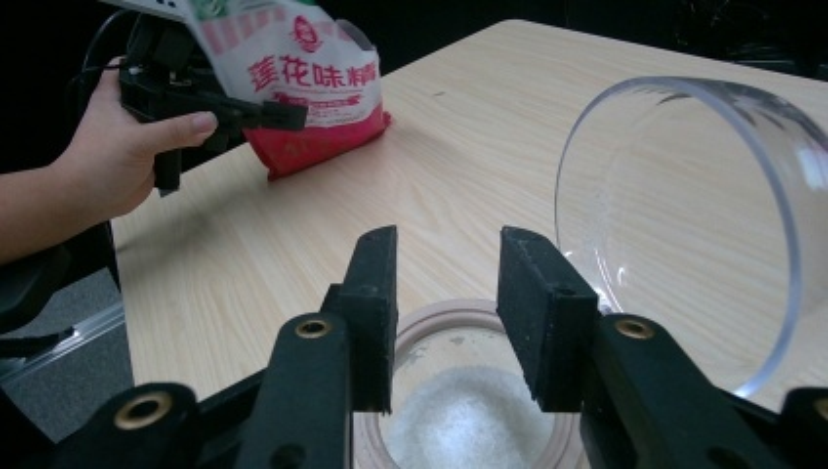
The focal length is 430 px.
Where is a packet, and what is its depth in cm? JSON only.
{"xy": [293, 57], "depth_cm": 33.5}
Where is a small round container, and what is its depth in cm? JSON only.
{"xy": [729, 260], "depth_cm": 26.0}
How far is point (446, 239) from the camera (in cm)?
32.5
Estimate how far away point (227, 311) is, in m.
0.318
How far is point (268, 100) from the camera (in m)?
0.351
